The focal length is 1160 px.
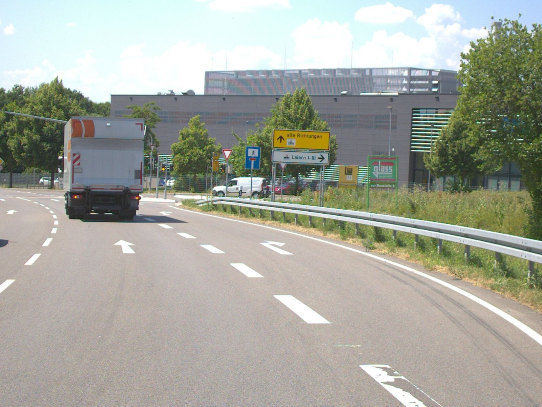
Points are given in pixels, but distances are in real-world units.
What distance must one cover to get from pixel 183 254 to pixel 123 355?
13.4 m

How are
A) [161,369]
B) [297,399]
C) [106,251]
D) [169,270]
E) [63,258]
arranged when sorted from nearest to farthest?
[297,399] < [161,369] < [169,270] < [63,258] < [106,251]

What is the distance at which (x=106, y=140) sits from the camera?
39.7 metres

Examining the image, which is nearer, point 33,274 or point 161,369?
point 161,369

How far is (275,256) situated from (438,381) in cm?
1444

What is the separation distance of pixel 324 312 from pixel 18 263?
821 cm

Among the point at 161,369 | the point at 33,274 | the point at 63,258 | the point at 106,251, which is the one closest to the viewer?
the point at 161,369

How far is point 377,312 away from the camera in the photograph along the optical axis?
542 inches

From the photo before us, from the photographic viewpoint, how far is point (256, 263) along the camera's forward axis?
21612mm

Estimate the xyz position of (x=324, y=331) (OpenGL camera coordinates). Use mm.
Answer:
(548, -1313, -11989)

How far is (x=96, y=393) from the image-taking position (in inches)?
326

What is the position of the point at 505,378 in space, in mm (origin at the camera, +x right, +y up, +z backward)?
(1877, -1386, -9288)

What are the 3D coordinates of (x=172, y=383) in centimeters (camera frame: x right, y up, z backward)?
(-75, -135, -877)

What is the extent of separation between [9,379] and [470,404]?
11.5ft

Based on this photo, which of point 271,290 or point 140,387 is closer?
point 140,387

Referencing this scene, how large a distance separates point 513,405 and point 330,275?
11.0 metres

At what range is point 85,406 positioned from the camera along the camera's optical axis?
791 cm

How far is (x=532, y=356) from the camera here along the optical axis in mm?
10578

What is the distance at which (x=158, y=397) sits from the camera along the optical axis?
8.22 m

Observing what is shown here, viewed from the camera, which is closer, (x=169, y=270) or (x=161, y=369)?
(x=161, y=369)

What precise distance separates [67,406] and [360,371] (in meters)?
2.65

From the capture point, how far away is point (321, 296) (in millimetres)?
15666

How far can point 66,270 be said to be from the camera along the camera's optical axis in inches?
760
